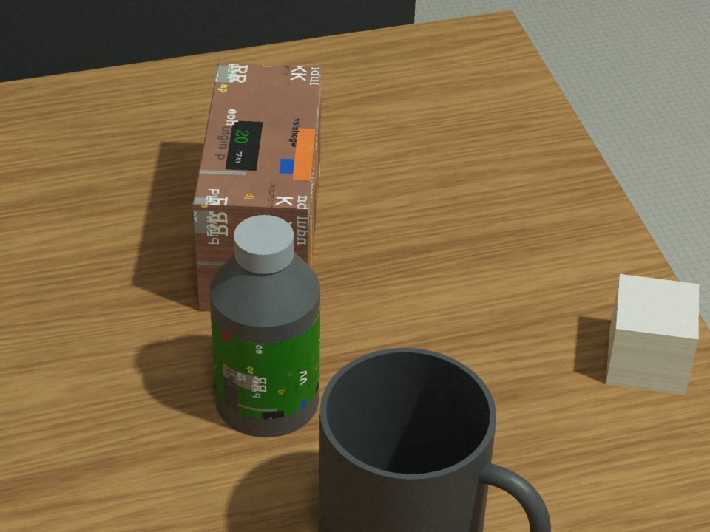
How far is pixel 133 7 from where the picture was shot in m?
1.390

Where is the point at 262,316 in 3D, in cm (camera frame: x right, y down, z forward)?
(-4.7, 2.6, 81.9)

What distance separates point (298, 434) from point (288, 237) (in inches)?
4.88

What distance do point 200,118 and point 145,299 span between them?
0.576ft

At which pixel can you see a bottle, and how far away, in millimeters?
[265,332], 822 millimeters

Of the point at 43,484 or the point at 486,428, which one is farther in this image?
the point at 43,484

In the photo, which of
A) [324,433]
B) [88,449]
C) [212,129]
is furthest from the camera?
[212,129]

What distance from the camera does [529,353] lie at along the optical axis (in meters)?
0.928

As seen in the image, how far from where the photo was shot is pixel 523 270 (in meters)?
0.979

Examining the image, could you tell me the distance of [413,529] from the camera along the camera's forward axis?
75.2 centimetres

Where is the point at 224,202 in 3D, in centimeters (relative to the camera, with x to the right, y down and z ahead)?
(-7.2, -3.5, 89.2)

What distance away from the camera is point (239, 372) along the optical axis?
2.777 ft

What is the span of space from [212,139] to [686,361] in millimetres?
295

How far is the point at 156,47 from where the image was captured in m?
1.424

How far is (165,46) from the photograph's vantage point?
1425 mm

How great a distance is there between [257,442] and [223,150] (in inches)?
6.71

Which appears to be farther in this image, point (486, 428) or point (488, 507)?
point (488, 507)

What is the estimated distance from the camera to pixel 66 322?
0.938 metres
